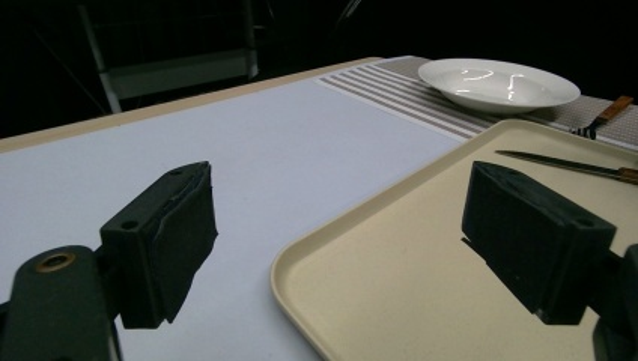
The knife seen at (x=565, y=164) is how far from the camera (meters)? approx. 0.331m
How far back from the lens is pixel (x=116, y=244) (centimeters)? approx. 6.7cm
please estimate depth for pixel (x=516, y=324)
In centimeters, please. approx. 18.8cm
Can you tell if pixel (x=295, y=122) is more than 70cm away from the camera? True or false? false
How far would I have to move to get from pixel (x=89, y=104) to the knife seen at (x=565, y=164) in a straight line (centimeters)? approx. 215.3cm
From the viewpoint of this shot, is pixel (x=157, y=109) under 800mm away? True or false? true
